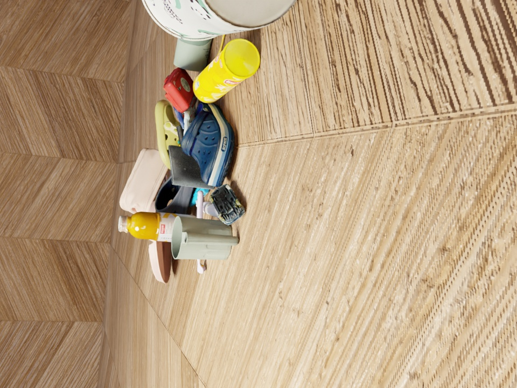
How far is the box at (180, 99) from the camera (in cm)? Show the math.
Opposite edges: (177, 67), (186, 130)
Physical size across the line of sight ≈ 15.2 cm
Apparent size = √((186 − 177)² + (130 − 67)²) = 64 px
Focal length ≈ 490 px
Depth = focal length × physical size ÷ apparent size = 490 × 15.2 ÷ 64 = 116.4 cm
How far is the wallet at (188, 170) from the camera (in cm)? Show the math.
Opposite edges: (169, 145), (199, 188)
Physical size across the line of sight ≈ 11.7 cm
Apparent size = √((199 − 169)² + (188 − 145)²) = 52 px
Depth = focal length × physical size ÷ apparent size = 490 × 11.7 ÷ 52 = 110.2 cm
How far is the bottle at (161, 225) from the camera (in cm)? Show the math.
Opposite edges: (118, 229), (195, 217)
Physical size across the line of sight ≈ 18.3 cm
Apparent size = √((195 − 118)² + (229 − 217)²) = 78 px
Depth = focal length × physical size ÷ apparent size = 490 × 18.3 ÷ 78 = 115.0 cm
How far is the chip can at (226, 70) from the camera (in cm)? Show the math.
Opposite edges: (193, 91), (256, 47)
Physical size across the line of sight ≈ 15.2 cm
Apparent size = √((256 − 193)² + (91 − 47)²) = 77 px
Depth = focal length × physical size ÷ apparent size = 490 × 15.2 ÷ 77 = 96.7 cm
